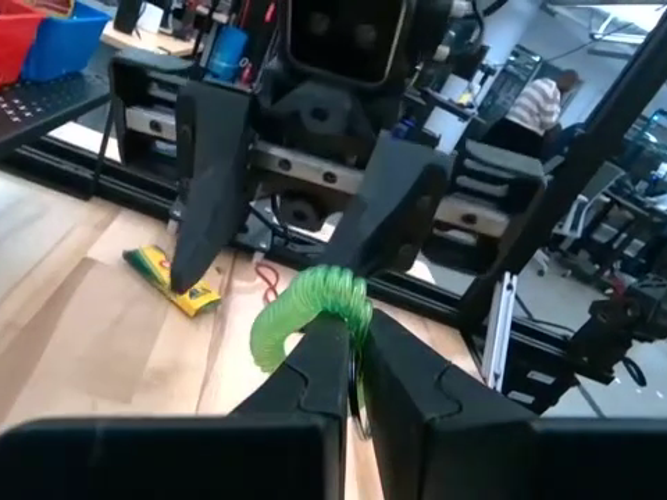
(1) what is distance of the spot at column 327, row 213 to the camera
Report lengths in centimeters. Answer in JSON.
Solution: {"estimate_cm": 21.5}
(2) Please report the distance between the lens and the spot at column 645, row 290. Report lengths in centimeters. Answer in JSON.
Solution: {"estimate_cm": 65.2}
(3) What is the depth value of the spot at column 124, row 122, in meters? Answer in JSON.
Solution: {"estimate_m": 0.193}
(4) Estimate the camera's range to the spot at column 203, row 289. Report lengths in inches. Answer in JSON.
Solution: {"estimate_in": 17.2}
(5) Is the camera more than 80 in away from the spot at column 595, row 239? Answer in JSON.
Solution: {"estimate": true}
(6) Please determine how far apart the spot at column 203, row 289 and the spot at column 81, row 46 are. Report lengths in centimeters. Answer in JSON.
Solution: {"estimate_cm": 24.6}
